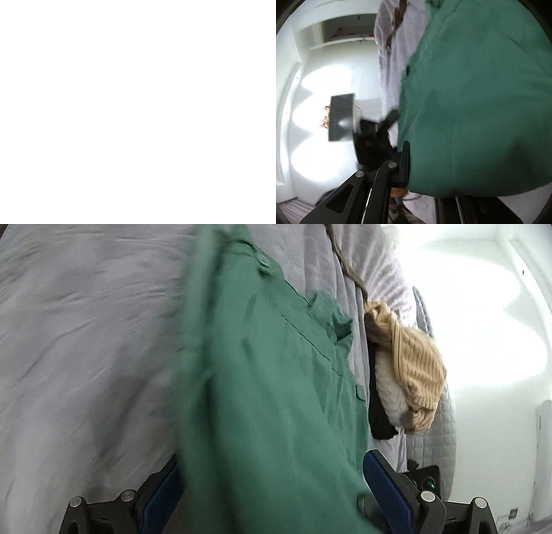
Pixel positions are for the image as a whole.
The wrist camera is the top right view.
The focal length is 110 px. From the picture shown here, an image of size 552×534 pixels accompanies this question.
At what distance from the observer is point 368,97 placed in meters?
1.468

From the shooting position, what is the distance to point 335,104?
48.53 inches

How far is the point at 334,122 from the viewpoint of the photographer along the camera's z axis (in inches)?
45.68

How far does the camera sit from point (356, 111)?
52.92 inches

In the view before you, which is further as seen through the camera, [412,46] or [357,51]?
[357,51]

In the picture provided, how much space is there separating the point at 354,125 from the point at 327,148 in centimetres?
51.3

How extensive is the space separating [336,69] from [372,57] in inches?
28.03

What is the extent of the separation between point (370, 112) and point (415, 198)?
129.2 cm

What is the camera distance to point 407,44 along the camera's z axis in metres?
0.296

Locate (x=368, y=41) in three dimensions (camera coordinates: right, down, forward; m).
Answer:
(-0.869, -1.509, 1.628)

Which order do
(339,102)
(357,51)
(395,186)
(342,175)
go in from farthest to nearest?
(357,51)
(339,102)
(342,175)
(395,186)

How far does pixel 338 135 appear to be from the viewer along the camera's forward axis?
1134mm

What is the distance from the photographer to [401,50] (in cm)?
35.0

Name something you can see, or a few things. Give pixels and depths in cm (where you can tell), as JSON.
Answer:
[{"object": "garment", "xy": [483, 103]}, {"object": "dark screen", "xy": [341, 117], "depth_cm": 122.0}]

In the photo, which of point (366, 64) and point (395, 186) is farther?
point (366, 64)

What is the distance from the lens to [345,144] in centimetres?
114.9

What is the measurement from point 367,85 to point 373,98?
0.242 metres

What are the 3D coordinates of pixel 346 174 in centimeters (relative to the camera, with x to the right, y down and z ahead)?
(-85.0, 76.7, 102.1)
